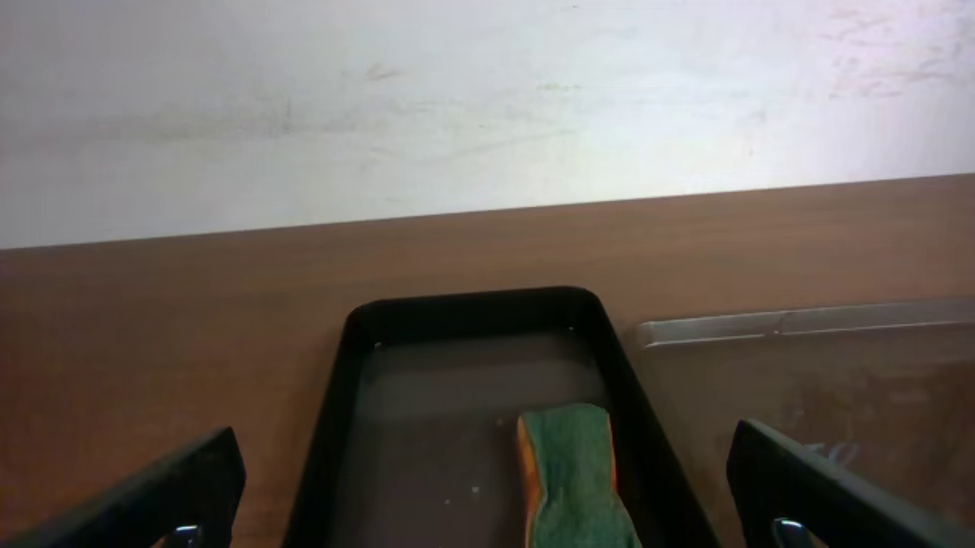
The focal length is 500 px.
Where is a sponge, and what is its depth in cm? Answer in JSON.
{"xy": [576, 518], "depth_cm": 23.2}
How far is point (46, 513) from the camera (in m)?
0.278
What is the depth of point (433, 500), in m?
0.273
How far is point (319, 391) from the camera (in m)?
0.356
